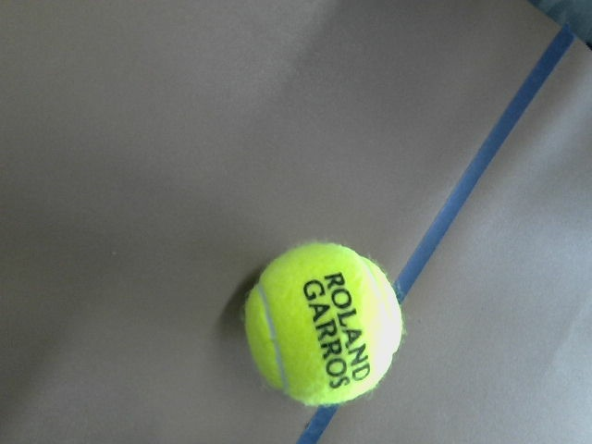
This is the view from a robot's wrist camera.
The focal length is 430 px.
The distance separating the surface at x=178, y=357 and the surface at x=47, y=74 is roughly 14.4 centimeters.
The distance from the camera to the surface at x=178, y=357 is 21.0 centimeters.
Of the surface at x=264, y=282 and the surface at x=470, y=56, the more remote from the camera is the surface at x=470, y=56.
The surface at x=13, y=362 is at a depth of 19.1 centimeters.
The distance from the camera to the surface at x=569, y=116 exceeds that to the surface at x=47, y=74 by 7.2 centimeters.
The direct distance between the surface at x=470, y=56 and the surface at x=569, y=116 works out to 7.6 centimeters.
